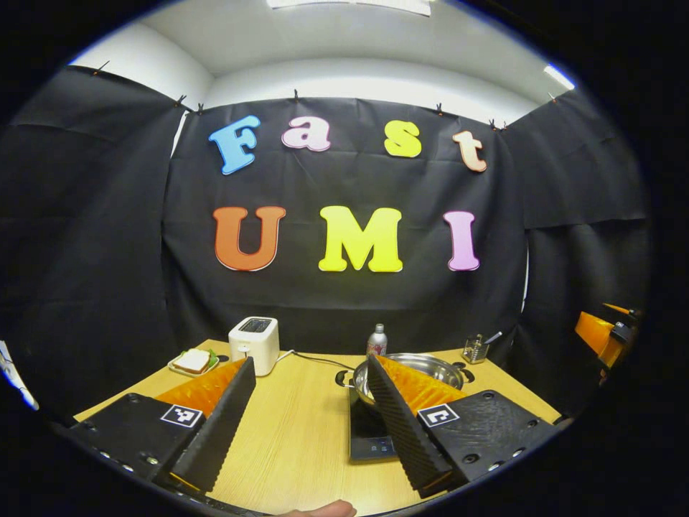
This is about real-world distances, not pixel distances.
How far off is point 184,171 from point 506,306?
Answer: ~1.745 meters
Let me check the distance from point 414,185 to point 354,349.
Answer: ~0.861 meters
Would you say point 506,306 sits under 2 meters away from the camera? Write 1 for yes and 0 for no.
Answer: 1
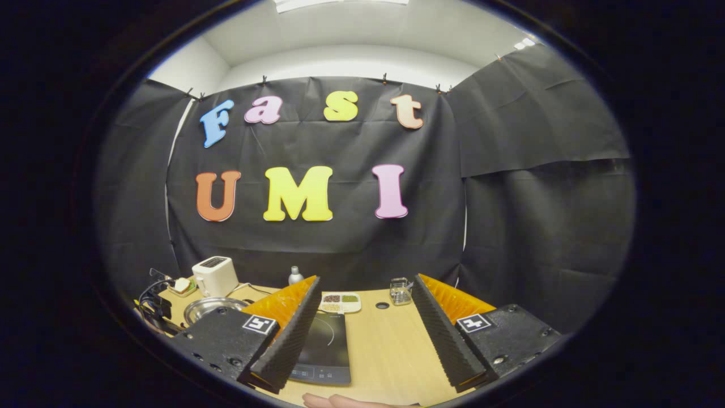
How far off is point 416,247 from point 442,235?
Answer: ~0.167 meters
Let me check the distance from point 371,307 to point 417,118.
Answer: ~1.155 meters
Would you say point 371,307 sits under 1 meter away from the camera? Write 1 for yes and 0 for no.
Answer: 1
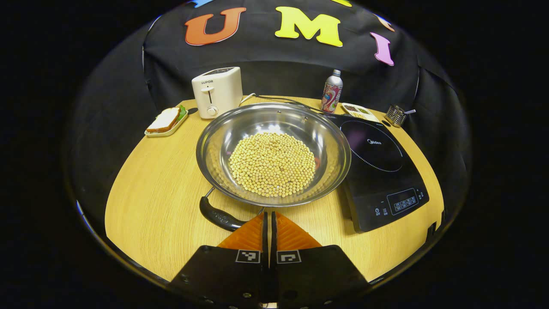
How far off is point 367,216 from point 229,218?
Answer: ~0.183 meters
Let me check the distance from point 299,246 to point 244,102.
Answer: ~0.536 meters
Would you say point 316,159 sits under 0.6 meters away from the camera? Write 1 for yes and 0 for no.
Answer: 1
